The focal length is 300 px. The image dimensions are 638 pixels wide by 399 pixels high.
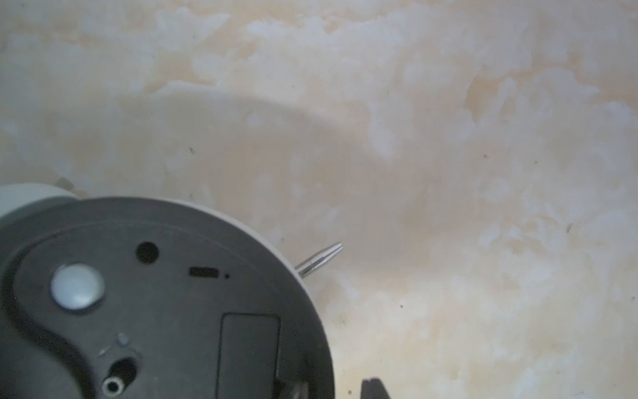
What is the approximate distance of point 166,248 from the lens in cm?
8.9

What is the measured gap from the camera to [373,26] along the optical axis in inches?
5.38

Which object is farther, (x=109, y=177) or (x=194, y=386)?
(x=109, y=177)

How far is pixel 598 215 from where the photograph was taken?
152 millimetres

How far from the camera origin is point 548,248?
15.1 cm

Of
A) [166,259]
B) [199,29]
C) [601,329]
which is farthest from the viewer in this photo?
[601,329]

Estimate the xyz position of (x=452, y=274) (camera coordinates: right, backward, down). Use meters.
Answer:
(0.067, -0.148, 0.035)

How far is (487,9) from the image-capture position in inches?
5.50

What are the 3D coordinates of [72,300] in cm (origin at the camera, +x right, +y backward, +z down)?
(-6.8, -8.7, 2.6)

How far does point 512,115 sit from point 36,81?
0.208 m

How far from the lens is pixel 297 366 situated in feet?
0.300

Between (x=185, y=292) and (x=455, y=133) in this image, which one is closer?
(x=185, y=292)

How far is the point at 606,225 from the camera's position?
0.153 metres

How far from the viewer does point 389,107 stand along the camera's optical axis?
0.459ft

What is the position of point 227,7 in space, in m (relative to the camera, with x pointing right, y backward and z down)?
(-0.038, -0.132, -0.075)

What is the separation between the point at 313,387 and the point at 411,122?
10.9 cm

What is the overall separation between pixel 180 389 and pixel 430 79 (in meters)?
0.148

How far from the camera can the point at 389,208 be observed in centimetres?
14.4

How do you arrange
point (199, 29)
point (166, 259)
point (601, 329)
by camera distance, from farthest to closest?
point (601, 329)
point (199, 29)
point (166, 259)

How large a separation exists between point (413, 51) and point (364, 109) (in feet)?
0.110

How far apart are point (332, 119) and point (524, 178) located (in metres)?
0.100

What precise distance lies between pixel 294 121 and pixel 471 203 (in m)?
0.093

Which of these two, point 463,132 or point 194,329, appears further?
point 463,132
